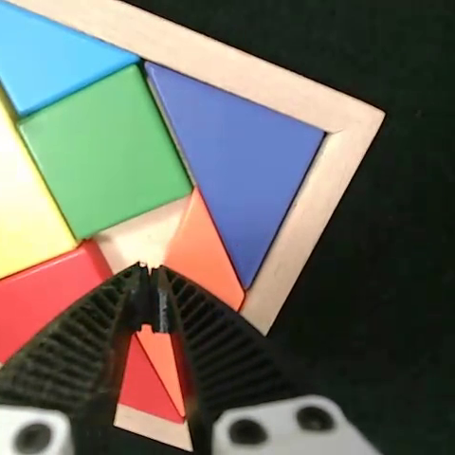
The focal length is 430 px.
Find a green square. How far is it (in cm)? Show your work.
Location: (102, 149)
Opposite edges: (76, 93), (137, 214)
Size in the image = sqrt((137 - 76)^2 + (214 - 93)^2) = 136 px
Real size: about 3.6 cm
Depth = focal length * real size / size in the image = 430 * 3.6 / 136 = 11.4 cm
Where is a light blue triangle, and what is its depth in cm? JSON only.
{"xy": [44, 61], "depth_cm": 11.2}
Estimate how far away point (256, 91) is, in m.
0.108
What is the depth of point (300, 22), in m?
0.106
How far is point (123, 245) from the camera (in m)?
0.130
